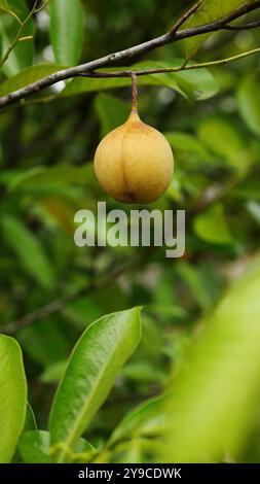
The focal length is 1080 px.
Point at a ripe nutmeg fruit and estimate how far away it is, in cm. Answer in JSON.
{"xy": [134, 161], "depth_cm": 66.5}
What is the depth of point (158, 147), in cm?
66.3
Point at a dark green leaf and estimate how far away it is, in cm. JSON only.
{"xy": [91, 374], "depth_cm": 64.1}
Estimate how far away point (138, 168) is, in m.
0.664
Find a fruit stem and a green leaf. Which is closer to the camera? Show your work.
Fruit stem: pixel (134, 93), depth ≈ 66.6 cm
Green leaf: pixel (173, 79), depth ≈ 76.3 cm
Comparison: 66.6 < 76.3
Closer: fruit stem
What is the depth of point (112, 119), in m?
0.910
